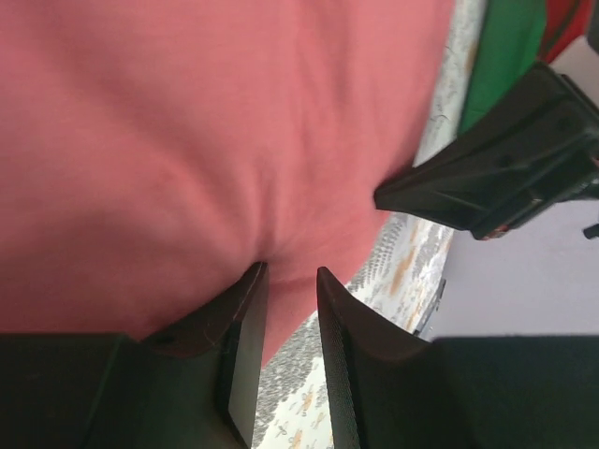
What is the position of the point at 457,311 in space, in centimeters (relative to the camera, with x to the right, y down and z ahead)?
(39.3, 20.0, 86.8)

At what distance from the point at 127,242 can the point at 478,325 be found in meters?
0.923

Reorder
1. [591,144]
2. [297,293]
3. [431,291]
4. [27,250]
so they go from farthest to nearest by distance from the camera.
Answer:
[431,291]
[591,144]
[297,293]
[27,250]

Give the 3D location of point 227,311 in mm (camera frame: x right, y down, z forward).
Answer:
(-16, 21, 93)

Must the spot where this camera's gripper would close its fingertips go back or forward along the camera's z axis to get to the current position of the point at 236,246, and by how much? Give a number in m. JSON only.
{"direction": "back", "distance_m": 0.027}

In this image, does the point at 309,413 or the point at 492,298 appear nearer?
the point at 309,413

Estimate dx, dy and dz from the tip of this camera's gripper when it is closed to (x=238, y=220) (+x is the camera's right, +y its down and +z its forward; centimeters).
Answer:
(-1.6, -2.0, -3.1)

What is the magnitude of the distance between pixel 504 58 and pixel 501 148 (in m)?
0.271

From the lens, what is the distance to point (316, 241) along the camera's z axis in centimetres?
17.7

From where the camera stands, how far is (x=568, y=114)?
198 millimetres

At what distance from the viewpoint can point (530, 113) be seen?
0.697 feet

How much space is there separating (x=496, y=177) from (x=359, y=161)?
0.100m

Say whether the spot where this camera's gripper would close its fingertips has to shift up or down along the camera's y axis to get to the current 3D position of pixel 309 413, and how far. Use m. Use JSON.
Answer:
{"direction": "down", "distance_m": 0.135}

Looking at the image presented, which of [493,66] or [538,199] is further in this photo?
[493,66]

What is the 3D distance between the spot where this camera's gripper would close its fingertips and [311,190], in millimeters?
36

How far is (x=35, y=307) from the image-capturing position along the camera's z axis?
0.078 m

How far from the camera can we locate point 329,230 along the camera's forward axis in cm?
18.4

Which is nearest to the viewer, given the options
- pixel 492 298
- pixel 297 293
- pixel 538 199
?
pixel 297 293

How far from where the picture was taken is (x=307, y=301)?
182mm

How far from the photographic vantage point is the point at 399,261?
41.0 centimetres

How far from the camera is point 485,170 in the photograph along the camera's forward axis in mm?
221

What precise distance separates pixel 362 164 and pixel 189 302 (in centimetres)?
12.2

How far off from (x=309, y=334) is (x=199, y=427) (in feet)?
0.642

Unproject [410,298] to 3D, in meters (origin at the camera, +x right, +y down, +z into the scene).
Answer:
(0.175, 0.105, 0.541)

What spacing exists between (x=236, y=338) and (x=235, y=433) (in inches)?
0.82

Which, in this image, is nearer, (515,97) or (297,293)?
(297,293)

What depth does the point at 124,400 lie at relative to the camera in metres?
0.033
